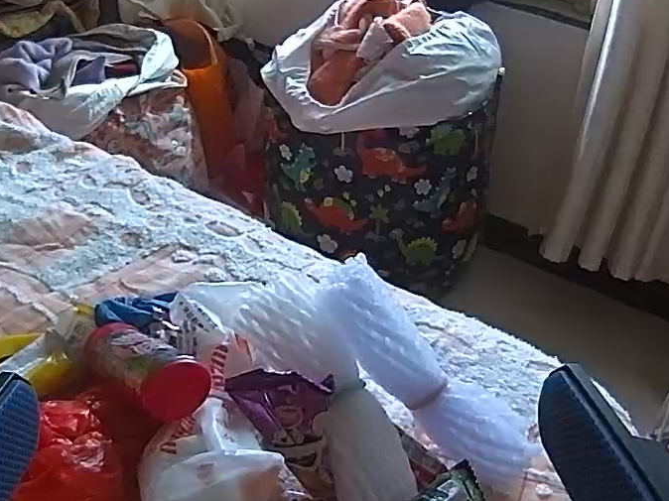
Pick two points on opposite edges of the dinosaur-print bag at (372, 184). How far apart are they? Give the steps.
Physical size: about 50.6 cm
Edges: (266, 185), (487, 183)
Size in pixels = sqrt((487 - 266)^2 + (185 - 183)^2) = 221 px
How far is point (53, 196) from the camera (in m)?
0.529
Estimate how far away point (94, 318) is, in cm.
33.0
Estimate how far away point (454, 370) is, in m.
0.393
